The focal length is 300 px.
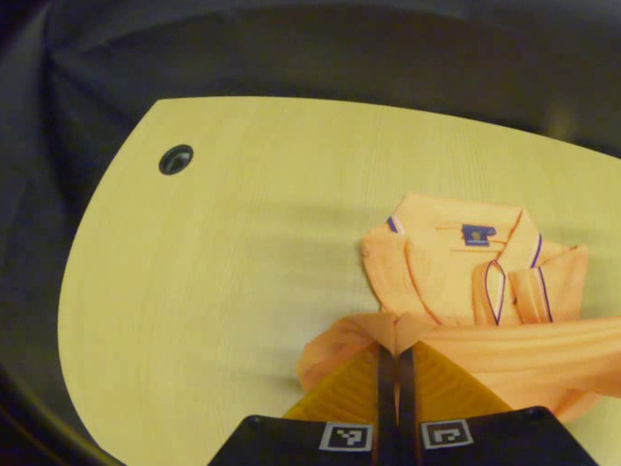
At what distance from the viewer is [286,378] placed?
268 mm

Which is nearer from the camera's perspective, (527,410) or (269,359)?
(527,410)

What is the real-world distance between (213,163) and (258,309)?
0.258m

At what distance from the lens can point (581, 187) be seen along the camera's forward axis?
333mm

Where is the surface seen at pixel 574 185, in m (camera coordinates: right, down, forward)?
(0.438, -0.085, 0.336)

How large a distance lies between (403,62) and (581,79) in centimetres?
28.0

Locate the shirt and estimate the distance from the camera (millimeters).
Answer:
(478,280), 281 millimeters

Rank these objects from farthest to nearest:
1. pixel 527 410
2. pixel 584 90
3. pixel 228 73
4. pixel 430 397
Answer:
pixel 228 73 → pixel 584 90 → pixel 430 397 → pixel 527 410

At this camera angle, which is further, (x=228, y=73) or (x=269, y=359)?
(x=228, y=73)

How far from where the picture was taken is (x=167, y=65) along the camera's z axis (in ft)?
1.378

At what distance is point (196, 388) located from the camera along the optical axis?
0.267 metres

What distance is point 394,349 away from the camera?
12.3 centimetres

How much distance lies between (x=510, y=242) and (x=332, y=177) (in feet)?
0.825

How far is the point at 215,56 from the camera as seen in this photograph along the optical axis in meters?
0.393

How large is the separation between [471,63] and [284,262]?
39.6 cm

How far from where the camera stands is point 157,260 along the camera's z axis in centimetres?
36.9

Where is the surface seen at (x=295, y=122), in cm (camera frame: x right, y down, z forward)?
(-3.2, -19.5, 43.6)

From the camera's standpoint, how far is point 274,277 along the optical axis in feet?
1.095
